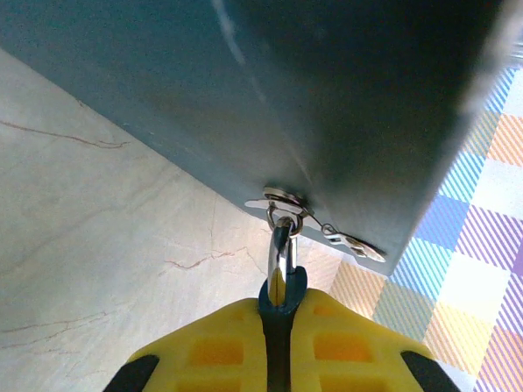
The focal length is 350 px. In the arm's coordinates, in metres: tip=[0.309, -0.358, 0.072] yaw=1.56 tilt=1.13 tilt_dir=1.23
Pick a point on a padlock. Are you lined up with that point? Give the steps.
Padlock: at (287, 282)
Spot straight below the gripper: (133, 248)
Offset right in the picture ≈ 0.004 m
Offset up in the picture ≈ 0.011 m (measured in the arm's xy plane; from this camera angle, the point appears below the landing spot)
Picture right, in the arm's axes = (cos(yaw), sin(yaw)) = (cos(1.56), sin(1.56)) = (0.011, 1.000)
Picture up, in the arm's axes = (-sin(yaw), cos(yaw)) = (-1.000, 0.011)
Move = offset right × picture right + offset up × picture up = 0.004 × (0.011, 1.000) + 0.011 × (-1.000, 0.011) = (-0.011, 0.004) m
New position = tip + move = (0.309, -0.358) + (-0.011, 0.004) = (0.298, -0.354) m
Distance to move = √((-0.011)² + 0.004²) = 0.012 m
Lined up (within 0.02 m)? 0.012 < 0.02, so yes
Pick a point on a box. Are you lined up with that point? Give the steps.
Box: at (262, 79)
Spot straight below the gripper: (133, 248)
Offset right in the picture ≈ 0.001 m
Offset up in the picture ≈ 0.067 m
Picture right, in the arm's axes = (cos(yaw), sin(yaw)) = (cos(1.56), sin(1.56)) = (0.011, 1.000)
Picture up, in the arm's axes = (-sin(yaw), cos(yaw)) = (-1.000, 0.011)
Move = offset right × picture right + offset up × picture up = 0.001 × (0.011, 1.000) + 0.067 × (-1.000, 0.011) = (-0.067, 0.002) m
New position = tip + move = (0.309, -0.358) + (-0.067, 0.002) = (0.242, -0.356) m
Distance to move = √((-0.067)² + 0.002²) = 0.067 m
Lined up (within 0.02 m)? 0.067 ≥ 0.02, so no
